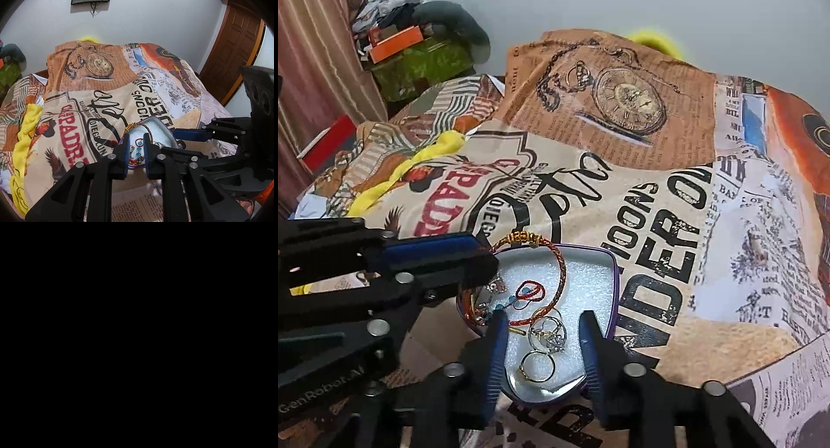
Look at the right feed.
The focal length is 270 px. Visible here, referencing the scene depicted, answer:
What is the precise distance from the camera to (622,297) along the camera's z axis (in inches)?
6.82

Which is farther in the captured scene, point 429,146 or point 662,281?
point 429,146

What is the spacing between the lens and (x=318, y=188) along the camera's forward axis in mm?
584

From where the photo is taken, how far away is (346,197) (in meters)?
0.553

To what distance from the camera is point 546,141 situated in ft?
1.257

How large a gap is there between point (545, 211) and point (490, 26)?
1499mm

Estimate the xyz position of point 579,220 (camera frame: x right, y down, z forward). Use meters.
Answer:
(0.019, -0.002, 0.206)

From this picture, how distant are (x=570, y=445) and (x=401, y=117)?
3.605ft

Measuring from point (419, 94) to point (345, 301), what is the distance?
1.199 metres

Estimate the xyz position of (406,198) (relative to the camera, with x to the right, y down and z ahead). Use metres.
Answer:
(-0.148, -0.029, 0.243)

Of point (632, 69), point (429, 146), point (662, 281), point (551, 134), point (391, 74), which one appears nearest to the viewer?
point (662, 281)

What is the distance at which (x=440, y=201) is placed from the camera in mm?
237

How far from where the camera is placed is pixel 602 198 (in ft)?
0.860

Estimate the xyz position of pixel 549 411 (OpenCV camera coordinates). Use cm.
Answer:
(-0.1, 11.0, 13.1)

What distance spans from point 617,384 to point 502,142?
37.9 cm

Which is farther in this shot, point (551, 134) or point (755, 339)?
point (551, 134)

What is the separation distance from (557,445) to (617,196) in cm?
18.2

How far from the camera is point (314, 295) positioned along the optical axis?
6.2 centimetres

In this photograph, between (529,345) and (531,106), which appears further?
(531,106)

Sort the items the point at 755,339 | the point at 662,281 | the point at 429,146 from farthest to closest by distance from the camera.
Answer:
the point at 429,146
the point at 662,281
the point at 755,339

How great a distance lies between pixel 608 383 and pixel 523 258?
0.356 feet

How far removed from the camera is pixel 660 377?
0.069 m

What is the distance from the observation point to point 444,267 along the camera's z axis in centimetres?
10.7
